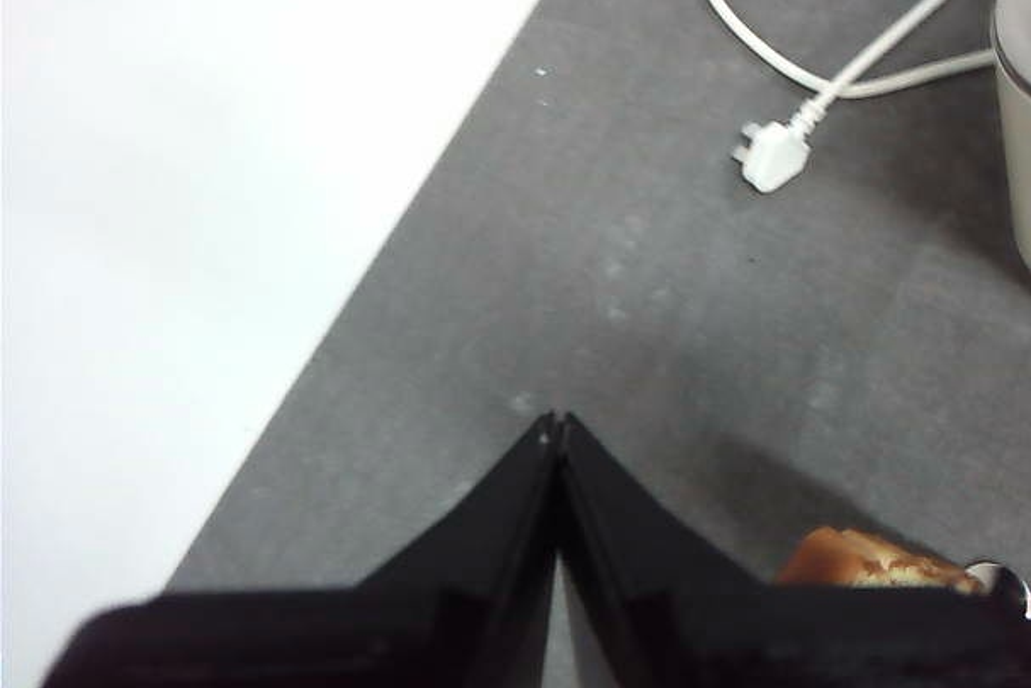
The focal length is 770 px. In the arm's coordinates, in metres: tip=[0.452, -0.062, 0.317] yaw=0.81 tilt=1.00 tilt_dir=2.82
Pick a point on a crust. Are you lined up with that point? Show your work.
Crust: pixel (873, 561)
Where the gripper would land if lowered vertically: (937, 623)
Gap right in the picture: about 0.005 m (measured in the arm's xy plane; from this camera angle, the point appears left of the landing spot)
Gap up in the picture: about 0.009 m
Picture right, in the arm's axes = (cos(yaw), sin(yaw)) = (cos(0.81), sin(0.81)) = (0.689, 0.724)
Picture up, in the arm's axes = (-sin(yaw), cos(yaw)) = (-0.724, 0.689)
Move = gap right * picture right + gap up * picture up = 0.005 * (0.689, 0.724) + 0.009 * (-0.724, 0.689) = (-0.003, 0.010) m
New position = tip + move = (0.452, -0.062) + (-0.003, 0.010) = (0.449, -0.052) m
Distance to move = sqrt((-0.003)^2 + 0.010^2) = 0.010 m
Lined up (within 0.02 m)? 0.010 < 0.02, so yes
